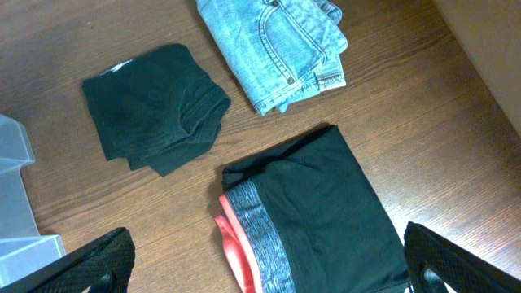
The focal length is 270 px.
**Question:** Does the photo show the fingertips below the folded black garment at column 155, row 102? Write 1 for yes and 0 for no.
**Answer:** 1

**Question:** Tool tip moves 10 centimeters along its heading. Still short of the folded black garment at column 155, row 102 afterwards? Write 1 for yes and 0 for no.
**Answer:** 1

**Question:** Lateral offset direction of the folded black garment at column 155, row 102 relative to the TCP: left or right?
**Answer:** left

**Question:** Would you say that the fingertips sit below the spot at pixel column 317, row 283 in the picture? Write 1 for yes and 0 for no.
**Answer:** 0

